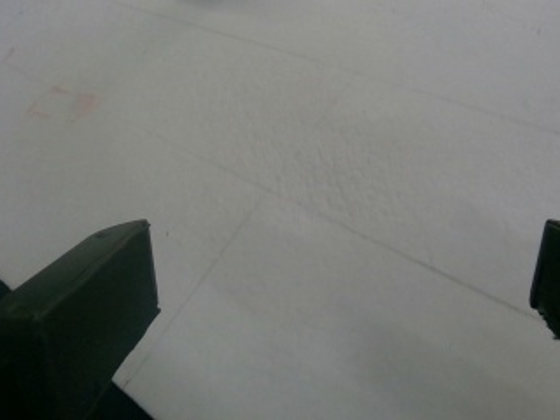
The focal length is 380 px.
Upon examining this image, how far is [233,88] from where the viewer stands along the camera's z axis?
0.241m

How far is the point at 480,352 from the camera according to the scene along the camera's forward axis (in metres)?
0.140

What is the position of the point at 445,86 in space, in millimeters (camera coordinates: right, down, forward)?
(93, -69, 206)

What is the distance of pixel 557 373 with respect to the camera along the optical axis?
0.131m

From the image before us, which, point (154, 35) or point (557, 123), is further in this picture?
point (154, 35)

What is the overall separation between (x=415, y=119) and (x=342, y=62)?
0.211 ft

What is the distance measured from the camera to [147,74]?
266 millimetres

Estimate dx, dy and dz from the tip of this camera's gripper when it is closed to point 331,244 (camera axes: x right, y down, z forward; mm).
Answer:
(7, 9, 64)

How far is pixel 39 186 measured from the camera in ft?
0.771

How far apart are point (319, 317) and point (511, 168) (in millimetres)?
115

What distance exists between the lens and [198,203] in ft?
0.667

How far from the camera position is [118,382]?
16.8 cm

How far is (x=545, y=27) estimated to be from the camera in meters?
0.212

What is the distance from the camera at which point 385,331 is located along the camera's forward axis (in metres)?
0.152

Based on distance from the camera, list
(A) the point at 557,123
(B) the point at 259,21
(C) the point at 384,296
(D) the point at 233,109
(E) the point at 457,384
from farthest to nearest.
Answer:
(B) the point at 259,21 → (D) the point at 233,109 → (A) the point at 557,123 → (C) the point at 384,296 → (E) the point at 457,384

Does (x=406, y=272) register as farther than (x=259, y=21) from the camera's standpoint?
No

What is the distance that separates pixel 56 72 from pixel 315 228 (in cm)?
23.6

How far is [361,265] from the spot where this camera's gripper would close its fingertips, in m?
0.062

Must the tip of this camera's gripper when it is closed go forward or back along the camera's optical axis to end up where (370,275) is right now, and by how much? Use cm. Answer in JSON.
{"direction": "forward", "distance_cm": 5.3}

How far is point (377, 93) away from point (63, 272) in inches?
7.45

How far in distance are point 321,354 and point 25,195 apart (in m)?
0.196

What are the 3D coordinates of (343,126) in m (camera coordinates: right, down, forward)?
(0.036, -0.046, 0.207)

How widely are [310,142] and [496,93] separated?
10.3 cm

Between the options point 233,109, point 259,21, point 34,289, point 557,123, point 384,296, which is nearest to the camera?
point 34,289

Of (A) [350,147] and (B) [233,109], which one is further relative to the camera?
(B) [233,109]

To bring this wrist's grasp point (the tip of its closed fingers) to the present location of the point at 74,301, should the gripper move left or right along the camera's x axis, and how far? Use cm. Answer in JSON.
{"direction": "left", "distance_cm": 5.0}

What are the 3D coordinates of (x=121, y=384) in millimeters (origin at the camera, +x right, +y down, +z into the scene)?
(-67, 74, 167)
